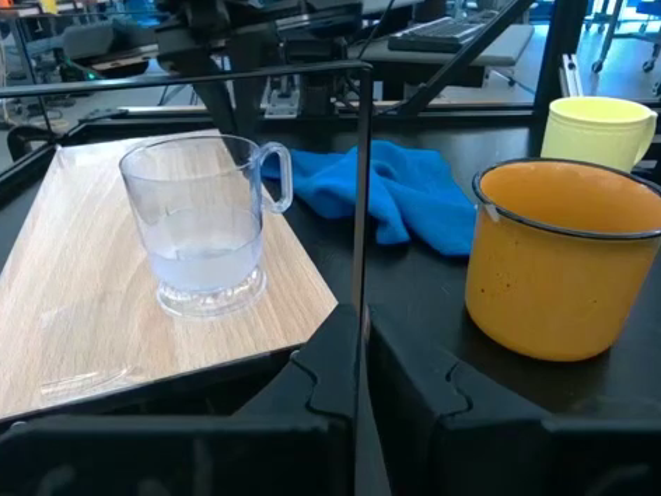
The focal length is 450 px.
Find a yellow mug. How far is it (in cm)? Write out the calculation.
Position in the image: (601, 126)
Endpoints: (548, 122), (651, 140)
Size in pixels = √((651 − 548)² + (140 − 122)²) = 105 px
Real size ≈ 10.0 cm
Depth = focal length × real size ÷ size in pixels = 450 × 10.0 ÷ 105 = 42.9 cm
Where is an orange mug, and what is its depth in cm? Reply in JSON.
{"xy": [527, 297], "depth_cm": 26.8}
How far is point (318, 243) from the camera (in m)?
0.420
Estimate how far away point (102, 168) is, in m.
0.482
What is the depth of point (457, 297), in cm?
34.5
